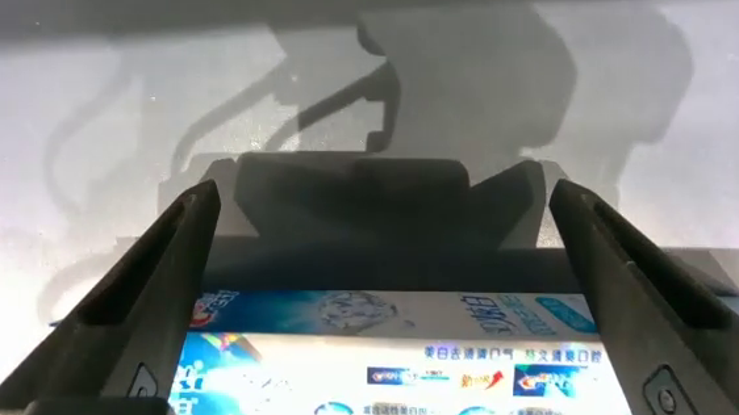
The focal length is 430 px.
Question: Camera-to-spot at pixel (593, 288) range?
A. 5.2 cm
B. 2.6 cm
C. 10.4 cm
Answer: C

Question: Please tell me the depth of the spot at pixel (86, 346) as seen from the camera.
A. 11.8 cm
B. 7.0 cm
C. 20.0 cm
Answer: B

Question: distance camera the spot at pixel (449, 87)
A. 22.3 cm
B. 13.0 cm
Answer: B

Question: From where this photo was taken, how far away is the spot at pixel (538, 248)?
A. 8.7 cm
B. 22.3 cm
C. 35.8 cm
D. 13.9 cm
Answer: D

